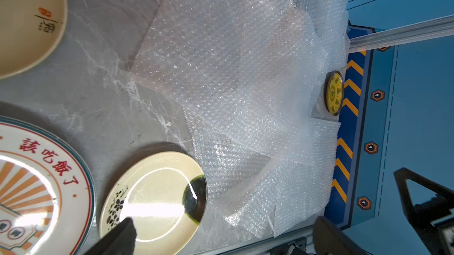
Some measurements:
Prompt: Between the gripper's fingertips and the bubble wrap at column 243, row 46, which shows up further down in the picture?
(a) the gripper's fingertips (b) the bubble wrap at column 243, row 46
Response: a

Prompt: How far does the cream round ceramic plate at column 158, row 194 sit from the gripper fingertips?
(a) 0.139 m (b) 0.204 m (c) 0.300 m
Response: b

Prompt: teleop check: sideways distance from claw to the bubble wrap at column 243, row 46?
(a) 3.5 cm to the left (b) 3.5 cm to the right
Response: b

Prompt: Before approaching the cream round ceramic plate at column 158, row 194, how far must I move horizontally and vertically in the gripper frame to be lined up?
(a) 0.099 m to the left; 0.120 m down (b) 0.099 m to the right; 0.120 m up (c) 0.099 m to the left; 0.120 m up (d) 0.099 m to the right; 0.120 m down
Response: a

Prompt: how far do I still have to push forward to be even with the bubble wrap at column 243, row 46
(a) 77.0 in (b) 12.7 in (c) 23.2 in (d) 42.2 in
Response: b

